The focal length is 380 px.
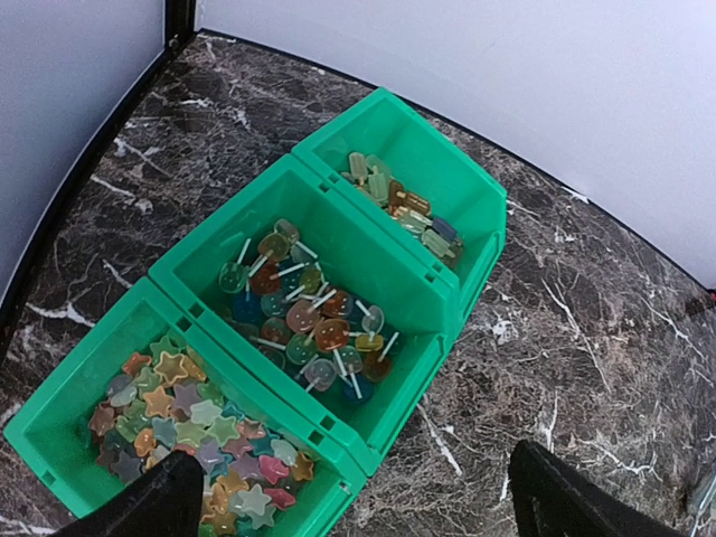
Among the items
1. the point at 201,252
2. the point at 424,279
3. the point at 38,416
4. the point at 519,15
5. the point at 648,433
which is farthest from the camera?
the point at 648,433

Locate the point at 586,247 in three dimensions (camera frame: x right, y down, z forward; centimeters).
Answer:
(32.1, -3.0, 44.9)

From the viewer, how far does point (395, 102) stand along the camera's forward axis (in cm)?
29.8

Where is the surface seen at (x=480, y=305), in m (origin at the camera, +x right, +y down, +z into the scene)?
(0.125, 0.034, 0.349)

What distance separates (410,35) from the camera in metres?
0.373

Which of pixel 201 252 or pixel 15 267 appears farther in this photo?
pixel 15 267

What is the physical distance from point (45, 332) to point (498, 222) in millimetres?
379

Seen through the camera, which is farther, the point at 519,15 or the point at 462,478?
the point at 519,15

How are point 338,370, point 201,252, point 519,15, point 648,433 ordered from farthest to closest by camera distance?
1. point 648,433
2. point 519,15
3. point 338,370
4. point 201,252

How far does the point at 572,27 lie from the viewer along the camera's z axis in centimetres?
30.8

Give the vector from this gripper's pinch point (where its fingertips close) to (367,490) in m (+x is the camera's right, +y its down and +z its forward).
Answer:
(0.012, 0.109, 0.160)

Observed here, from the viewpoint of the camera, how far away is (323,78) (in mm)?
396

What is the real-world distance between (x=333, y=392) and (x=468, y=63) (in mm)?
381

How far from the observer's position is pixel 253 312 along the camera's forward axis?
26.6 centimetres

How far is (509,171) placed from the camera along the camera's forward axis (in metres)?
0.444

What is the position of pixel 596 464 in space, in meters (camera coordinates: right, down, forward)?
(0.277, 0.217, 0.328)

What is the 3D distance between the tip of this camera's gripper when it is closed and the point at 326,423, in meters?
0.103

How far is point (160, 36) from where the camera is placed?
0.368 meters

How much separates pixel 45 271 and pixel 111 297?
63mm

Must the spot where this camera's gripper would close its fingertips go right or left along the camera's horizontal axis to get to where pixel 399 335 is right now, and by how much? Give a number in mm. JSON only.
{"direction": "right", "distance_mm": 37}

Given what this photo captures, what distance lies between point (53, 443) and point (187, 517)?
14.4cm

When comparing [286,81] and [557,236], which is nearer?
[286,81]

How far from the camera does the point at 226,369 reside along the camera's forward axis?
0.597 ft

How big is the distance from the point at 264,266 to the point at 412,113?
0.174 metres

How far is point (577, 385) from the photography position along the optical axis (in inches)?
14.04

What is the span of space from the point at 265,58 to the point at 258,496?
42.1cm

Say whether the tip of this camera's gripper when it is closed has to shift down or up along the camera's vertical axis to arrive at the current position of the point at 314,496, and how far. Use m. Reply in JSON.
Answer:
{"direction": "down", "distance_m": 0.088}
